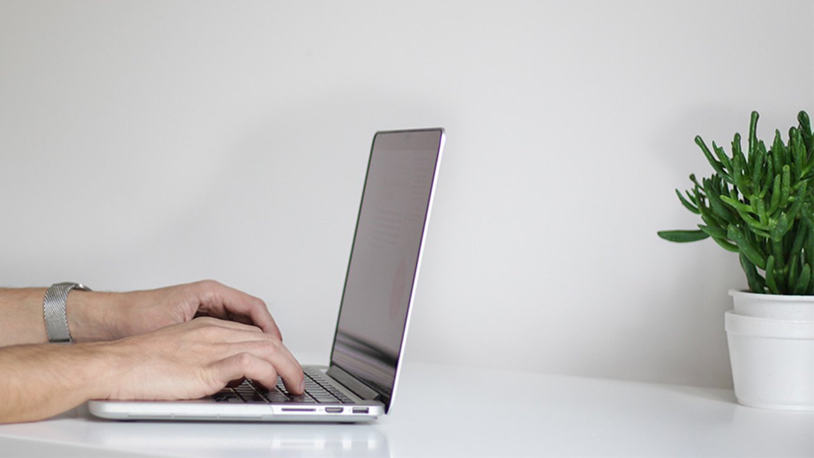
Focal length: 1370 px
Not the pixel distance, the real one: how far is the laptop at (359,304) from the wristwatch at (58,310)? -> About 26.4 cm.
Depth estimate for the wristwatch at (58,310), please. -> About 115.3 cm.
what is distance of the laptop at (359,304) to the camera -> About 108.9 cm.
